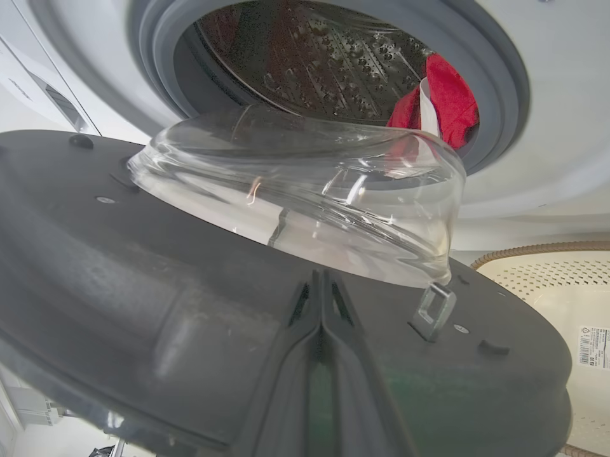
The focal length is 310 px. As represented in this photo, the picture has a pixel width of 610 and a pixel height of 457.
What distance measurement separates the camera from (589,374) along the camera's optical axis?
39.3 cm

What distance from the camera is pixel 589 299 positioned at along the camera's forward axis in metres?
0.408

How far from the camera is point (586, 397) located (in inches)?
14.80

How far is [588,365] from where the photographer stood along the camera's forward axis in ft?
1.303

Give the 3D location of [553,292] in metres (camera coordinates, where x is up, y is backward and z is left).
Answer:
(-0.088, -0.411, -0.343)

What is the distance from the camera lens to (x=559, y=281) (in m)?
0.407

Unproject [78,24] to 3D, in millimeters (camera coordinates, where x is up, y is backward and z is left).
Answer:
(172, -268, 190)

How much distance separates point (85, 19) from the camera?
26.0cm

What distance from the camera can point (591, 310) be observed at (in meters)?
0.409

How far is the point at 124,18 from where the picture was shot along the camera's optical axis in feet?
0.828

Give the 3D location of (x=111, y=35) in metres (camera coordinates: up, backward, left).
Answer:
(0.165, -0.275, 0.166)

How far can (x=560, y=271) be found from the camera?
15.80 inches
